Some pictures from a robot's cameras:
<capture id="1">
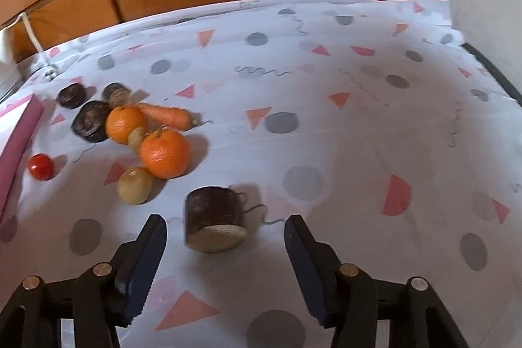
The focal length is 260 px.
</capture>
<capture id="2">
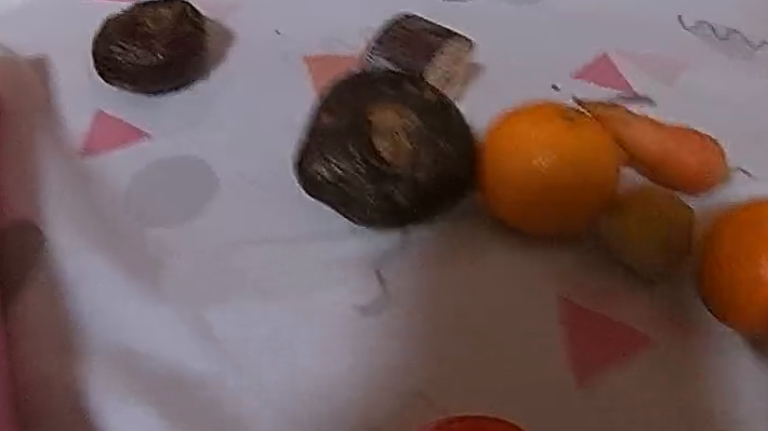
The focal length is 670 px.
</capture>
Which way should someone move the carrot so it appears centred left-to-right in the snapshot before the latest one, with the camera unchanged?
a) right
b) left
a
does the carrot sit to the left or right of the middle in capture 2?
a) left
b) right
b
